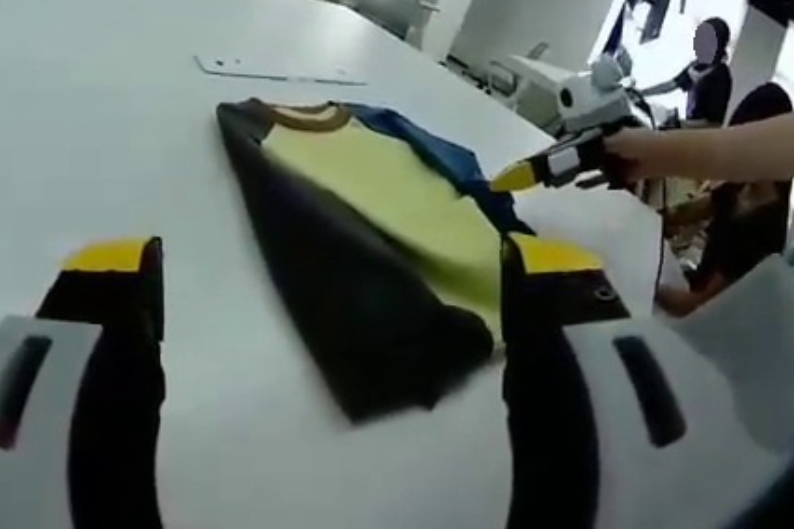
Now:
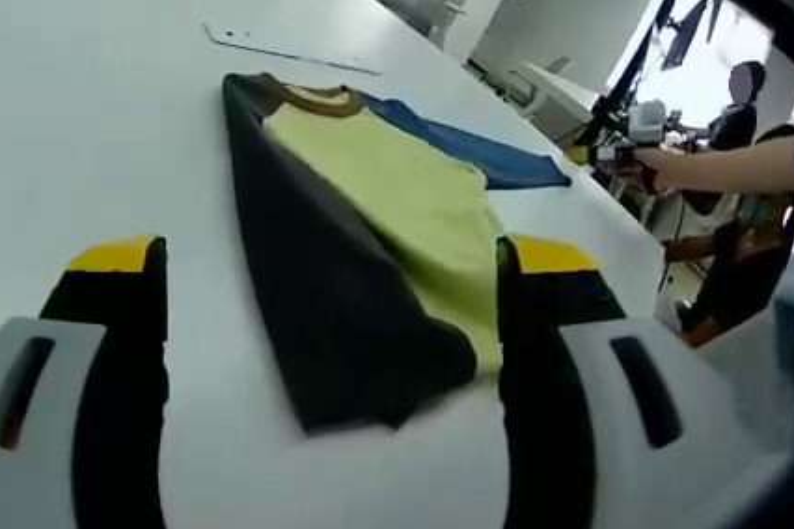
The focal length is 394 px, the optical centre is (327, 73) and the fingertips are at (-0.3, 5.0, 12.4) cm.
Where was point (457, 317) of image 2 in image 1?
[470, 303]
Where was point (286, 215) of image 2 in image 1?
[297, 228]
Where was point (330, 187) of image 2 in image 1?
[334, 197]
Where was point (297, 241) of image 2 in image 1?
[311, 250]
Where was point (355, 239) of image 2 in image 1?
[364, 243]
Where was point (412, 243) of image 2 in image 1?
[418, 241]
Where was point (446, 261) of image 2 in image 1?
[453, 255]
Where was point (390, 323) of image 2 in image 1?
[408, 314]
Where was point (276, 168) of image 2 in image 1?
[282, 186]
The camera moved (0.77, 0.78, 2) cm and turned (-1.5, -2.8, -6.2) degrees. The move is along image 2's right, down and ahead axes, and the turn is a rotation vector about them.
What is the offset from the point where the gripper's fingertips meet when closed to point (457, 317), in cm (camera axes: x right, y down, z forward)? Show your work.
Same point in image 1: (470, 303)
Lens distortion: too large to triangulate
Depth ~ 22.2 cm
Right of the camera ~ 9.0 cm
Down from the camera ~ 16.8 cm
From the fingertips = (right, down, depth) - fingertips = (9.0, 16.8, 22.2) - (-0.3, 5.0, 12.4) = (9.3, 11.8, 9.8) cm
Between the fingers? no
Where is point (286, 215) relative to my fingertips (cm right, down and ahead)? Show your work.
Same point in image 1: (297, 228)
Lens distortion: small
Without the rotation = (297, 228) rotated by (1.5, 2.8, 6.2) degrees = (301, 213)
Parallax in x = 301 - 286 = 15 px
Pixels from centre = 301 - 327 = -26 px
Depth = (focal length * move right - pixels from centre * move ahead) / parallax = (394 * 0.77 - (-26) * 2) / 15 = (303.38 - (-52)) / 15 = 355.38 / 15 = 23.7 cm
Right of the camera ~ -2.6 cm
Down from the camera ~ 9.0 cm
From the fingertips = (right, down, depth) - fingertips = (-2.6, 9.0, 23.7) - (-0.3, 5.0, 12.4) = (-2.3, 4.0, 11.3) cm
Between the fingers? no
